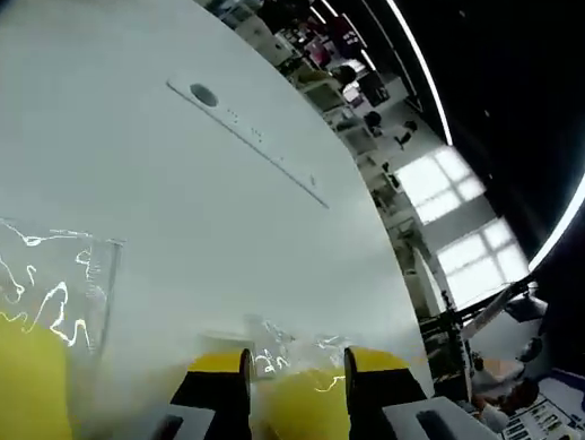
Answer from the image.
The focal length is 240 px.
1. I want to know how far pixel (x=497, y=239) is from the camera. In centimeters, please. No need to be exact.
Around 347 centimeters.
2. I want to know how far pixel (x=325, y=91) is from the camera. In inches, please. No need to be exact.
Around 85 inches.
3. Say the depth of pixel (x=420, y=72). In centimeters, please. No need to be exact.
Around 411 centimeters.
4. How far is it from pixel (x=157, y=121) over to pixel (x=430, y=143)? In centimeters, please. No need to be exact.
Around 640 centimeters.
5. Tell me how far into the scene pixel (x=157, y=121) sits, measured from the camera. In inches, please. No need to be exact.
Around 6 inches.
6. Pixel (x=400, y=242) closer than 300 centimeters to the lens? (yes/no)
No.
